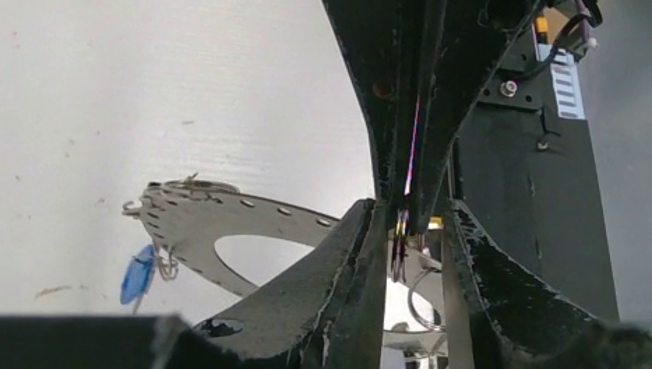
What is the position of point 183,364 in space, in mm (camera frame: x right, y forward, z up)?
(-8, 35, -10)

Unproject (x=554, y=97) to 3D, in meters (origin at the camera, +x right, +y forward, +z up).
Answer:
(0.200, 0.505, 0.076)

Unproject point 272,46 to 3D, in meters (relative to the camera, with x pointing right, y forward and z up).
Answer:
(-0.038, 0.456, 0.103)

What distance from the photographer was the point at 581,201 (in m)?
0.48

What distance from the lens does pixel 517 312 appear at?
77 millimetres

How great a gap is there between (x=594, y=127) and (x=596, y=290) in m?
0.15

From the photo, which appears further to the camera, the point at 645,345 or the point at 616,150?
the point at 616,150

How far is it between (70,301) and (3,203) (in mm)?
70

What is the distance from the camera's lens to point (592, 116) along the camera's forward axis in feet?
1.68

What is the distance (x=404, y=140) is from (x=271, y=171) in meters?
0.29

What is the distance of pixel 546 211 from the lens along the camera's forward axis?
0.47m

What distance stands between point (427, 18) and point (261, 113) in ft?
1.08

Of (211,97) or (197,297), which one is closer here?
(197,297)

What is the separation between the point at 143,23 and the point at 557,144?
0.34m

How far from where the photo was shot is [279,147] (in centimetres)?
43.2

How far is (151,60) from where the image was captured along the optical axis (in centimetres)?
43.0

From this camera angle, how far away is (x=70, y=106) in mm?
408

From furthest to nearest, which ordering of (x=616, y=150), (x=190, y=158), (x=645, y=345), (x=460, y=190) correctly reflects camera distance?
(x=616, y=150) → (x=460, y=190) → (x=190, y=158) → (x=645, y=345)

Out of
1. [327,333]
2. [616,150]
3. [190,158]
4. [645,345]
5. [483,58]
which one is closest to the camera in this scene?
[645,345]

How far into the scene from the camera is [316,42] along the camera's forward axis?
465mm

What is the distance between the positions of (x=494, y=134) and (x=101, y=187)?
288mm

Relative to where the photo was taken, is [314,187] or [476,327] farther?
[314,187]

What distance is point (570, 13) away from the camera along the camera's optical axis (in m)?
0.55
